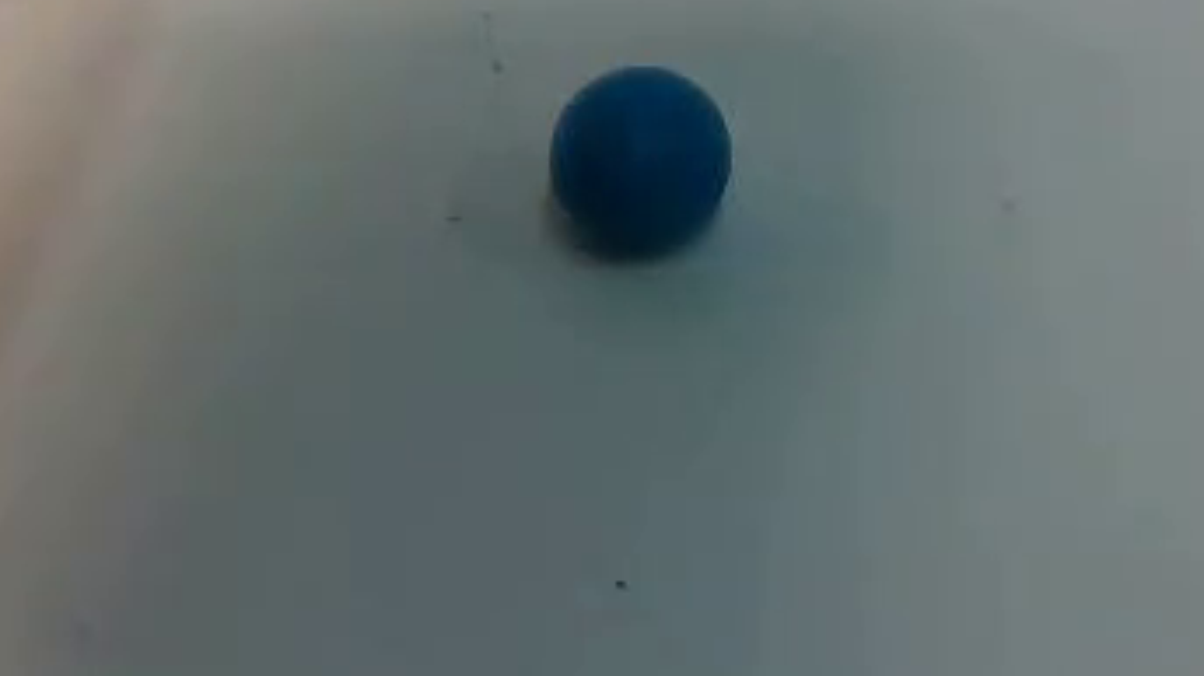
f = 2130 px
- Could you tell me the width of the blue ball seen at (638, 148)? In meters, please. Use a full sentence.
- The real-world width of the blue ball seen at (638, 148) is close to 0.04 meters.
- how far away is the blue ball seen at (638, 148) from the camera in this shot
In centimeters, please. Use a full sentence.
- The camera is separated from the blue ball seen at (638, 148) by 50 centimeters.
